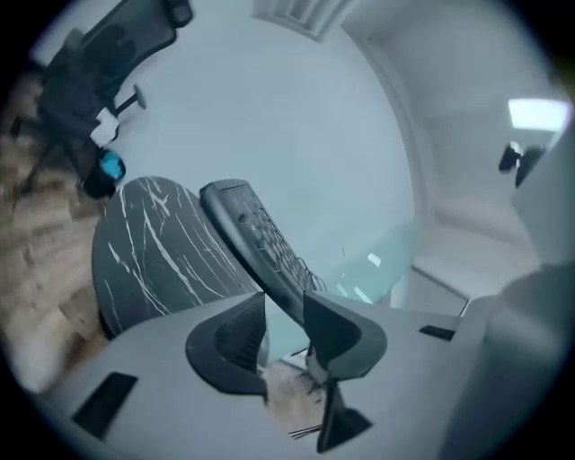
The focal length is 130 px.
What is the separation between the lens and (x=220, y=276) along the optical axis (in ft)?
1.595

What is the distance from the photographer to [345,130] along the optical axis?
2.740 ft

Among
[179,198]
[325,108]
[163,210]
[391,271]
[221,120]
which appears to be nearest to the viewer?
[163,210]

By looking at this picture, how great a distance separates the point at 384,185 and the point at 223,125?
1.326m

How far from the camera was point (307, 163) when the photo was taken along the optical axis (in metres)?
0.843

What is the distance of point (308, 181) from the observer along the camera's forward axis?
87.6 cm

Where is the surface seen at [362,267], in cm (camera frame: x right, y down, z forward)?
(74.2, 38.9, 119.0)

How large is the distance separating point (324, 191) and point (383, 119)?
94.5 centimetres

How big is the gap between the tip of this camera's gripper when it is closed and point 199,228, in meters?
0.553

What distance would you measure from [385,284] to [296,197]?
153.2 cm

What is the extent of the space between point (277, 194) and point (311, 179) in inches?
10.05

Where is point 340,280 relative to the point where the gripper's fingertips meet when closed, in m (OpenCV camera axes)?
(0.499, 0.442, 1.049)

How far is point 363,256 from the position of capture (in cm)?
115.9

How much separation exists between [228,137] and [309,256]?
0.985 m

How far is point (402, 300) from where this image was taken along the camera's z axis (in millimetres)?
2054

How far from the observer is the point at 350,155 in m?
0.894

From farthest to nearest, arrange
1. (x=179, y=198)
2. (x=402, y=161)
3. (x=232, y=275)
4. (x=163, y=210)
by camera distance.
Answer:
(x=402, y=161)
(x=232, y=275)
(x=179, y=198)
(x=163, y=210)

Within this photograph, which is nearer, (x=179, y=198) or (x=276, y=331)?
(x=179, y=198)

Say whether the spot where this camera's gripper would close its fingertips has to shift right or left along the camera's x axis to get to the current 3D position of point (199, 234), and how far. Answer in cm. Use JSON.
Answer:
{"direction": "left", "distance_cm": 35.8}

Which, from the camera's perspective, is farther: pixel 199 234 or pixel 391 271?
pixel 391 271

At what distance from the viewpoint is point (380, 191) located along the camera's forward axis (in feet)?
3.391

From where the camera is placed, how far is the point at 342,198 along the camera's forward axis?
965 mm

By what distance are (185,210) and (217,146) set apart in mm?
473

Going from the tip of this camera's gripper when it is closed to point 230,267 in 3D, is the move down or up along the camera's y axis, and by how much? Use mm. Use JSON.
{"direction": "down", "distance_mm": 140}

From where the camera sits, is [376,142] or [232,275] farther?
[376,142]

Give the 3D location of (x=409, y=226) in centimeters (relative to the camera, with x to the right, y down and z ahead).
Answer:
(141.7, -0.6, 125.0)

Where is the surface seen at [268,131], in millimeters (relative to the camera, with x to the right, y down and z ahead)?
(-111, -595, 738)
